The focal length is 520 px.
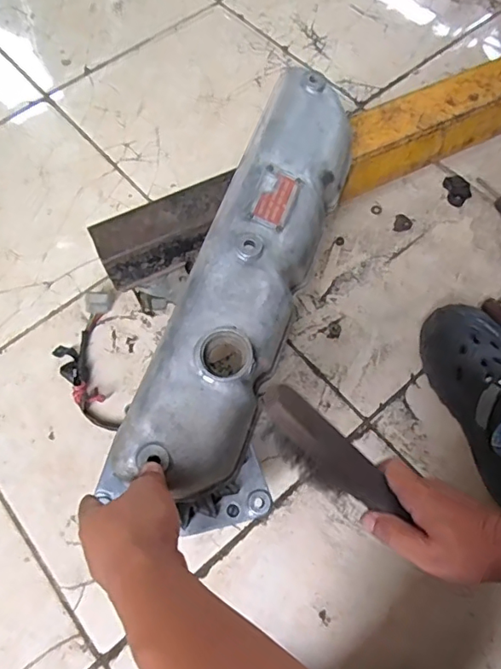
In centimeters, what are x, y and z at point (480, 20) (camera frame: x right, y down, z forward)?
(43.2, -58.6, 97.8)

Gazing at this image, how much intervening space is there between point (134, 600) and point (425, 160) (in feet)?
2.06

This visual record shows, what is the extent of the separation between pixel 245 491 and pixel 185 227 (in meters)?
0.30

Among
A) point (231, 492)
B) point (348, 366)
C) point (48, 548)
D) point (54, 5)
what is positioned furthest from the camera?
point (54, 5)

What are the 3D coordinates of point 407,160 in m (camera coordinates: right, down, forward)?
(0.206, -0.227, 0.683)

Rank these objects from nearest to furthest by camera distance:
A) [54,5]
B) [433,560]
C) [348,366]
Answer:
[433,560], [348,366], [54,5]

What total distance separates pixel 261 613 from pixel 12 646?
0.27 meters

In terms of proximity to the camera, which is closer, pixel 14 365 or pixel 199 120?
pixel 14 365

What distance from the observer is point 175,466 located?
1.447 ft

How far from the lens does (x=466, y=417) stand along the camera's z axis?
0.62 meters

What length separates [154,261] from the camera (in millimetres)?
622

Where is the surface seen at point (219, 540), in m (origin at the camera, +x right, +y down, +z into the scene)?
(-0.036, 0.238, 0.605)

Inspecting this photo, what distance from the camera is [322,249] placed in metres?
0.77

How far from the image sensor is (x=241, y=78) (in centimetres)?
92.1

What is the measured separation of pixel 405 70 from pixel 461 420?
67.2 centimetres

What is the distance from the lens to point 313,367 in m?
0.70

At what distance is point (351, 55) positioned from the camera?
94.2 cm

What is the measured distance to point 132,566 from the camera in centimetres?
29.4

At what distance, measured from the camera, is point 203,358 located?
18.55 inches

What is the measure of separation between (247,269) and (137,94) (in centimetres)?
57.4

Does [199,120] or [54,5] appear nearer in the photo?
[199,120]

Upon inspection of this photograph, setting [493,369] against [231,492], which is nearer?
[231,492]

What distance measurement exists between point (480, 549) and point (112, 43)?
3.260ft
